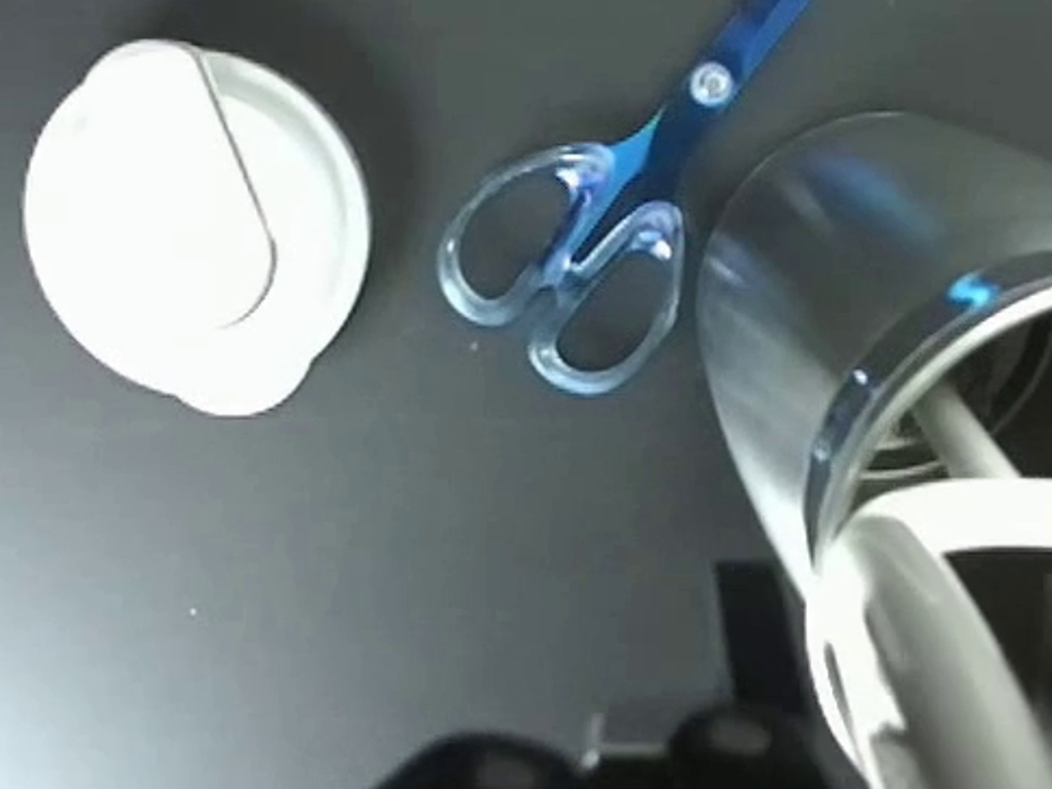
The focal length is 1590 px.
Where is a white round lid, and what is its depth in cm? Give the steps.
Pixel: (196, 185)
Edges: (42, 135), (348, 310)
Size in pixels = sqrt((348 - 42)**2 + (310 - 135)**2) = 353 px
Physical size ~ 8.7 cm
Depth = focal length * physical size / size in pixels = 1590 * 8.7 / 353 = 39.2 cm
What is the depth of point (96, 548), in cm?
44.6
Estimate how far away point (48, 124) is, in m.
0.41
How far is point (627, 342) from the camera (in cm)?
42.8
